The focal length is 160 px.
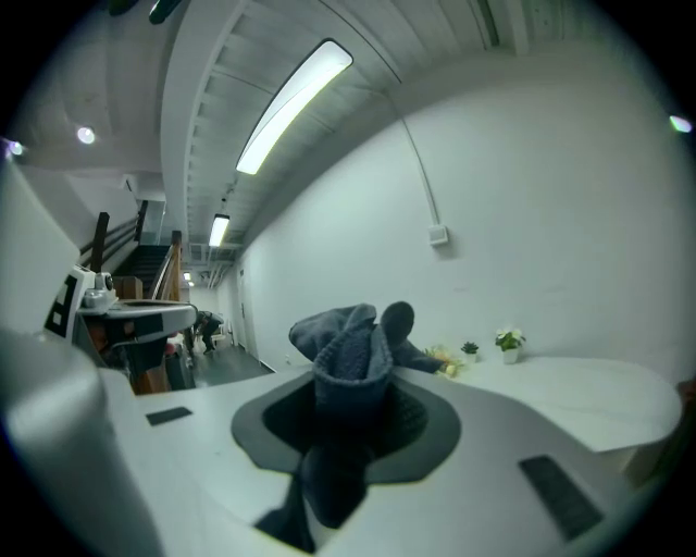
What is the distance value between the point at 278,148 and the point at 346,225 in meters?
1.165

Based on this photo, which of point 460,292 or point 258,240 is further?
point 258,240

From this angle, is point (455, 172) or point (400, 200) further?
point (400, 200)

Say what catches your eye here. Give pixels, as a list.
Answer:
- tabletop (593, 391)
- cloth (353, 349)

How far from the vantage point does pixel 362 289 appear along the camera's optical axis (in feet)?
3.420

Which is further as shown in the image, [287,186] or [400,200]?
[287,186]

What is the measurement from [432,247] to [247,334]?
147.65 inches

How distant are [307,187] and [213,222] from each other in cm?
148.0

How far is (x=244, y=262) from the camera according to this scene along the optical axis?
308.0 centimetres

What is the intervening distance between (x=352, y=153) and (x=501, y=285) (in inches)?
49.48

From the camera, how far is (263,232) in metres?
2.238

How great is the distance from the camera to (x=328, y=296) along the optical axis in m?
1.261

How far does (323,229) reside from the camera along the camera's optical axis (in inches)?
50.64

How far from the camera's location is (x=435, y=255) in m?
0.736

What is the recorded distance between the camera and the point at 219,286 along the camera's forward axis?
4.257m

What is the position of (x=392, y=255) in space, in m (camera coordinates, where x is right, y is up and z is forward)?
(0.237, 0.144, 0.897)

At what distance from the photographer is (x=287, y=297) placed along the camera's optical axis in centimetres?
173.4

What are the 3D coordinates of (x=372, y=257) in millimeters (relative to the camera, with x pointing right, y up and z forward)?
(138, 143, 986)
